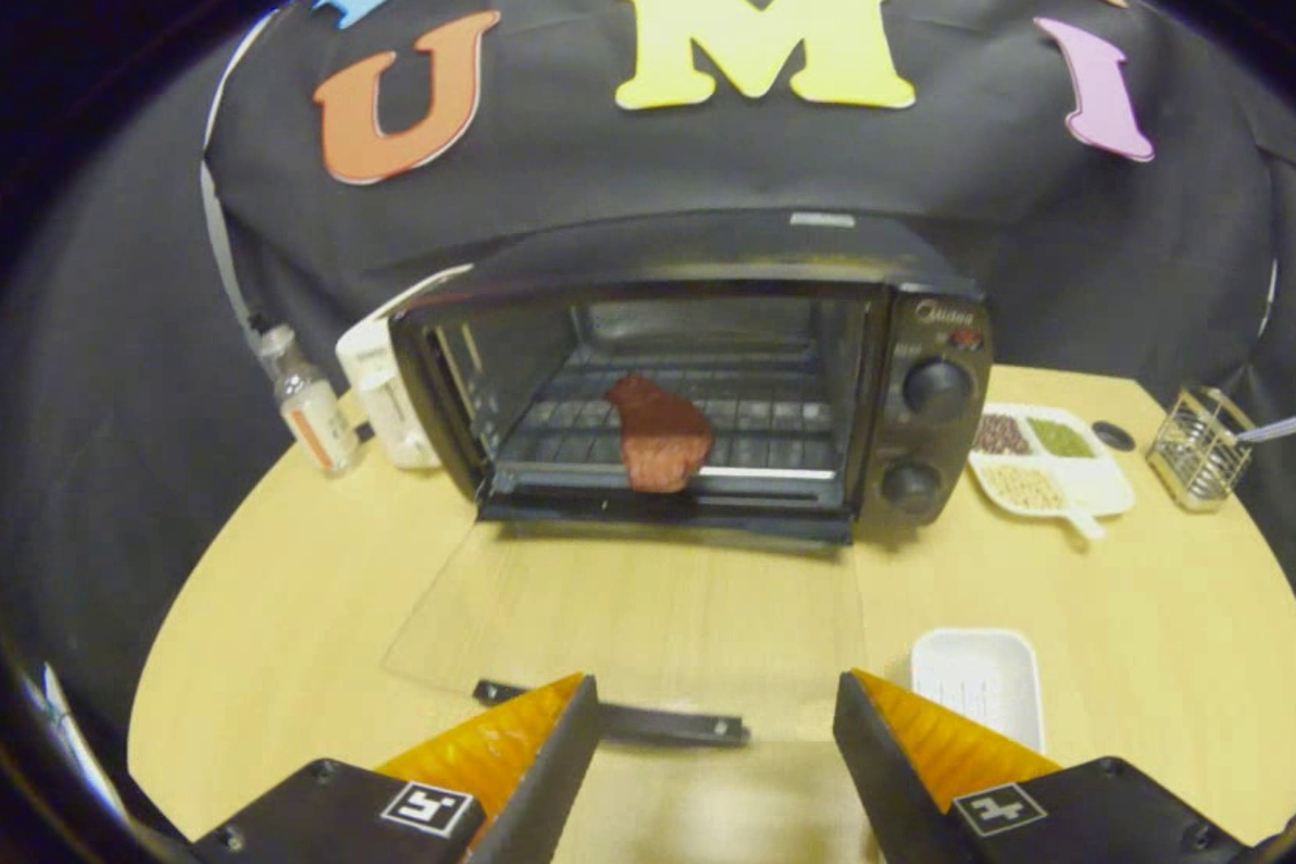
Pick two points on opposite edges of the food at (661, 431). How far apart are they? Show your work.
Real size: about 5.9 cm
Endpoints: (622, 441), (707, 421)
Apparent size = sqrt((707 - 622)^2 + (441 - 421)^2) = 87 px
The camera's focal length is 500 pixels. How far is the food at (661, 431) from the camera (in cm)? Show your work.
Depth = focal length * real size / apparent size = 500 * 5.9 / 87 = 33.9 cm
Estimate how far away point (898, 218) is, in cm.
49.7
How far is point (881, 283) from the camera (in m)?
0.214
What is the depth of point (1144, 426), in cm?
43.2
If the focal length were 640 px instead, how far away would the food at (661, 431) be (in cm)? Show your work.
Depth = focal length * real size / apparent size = 640 * 5.9 / 87 = 43.4 cm
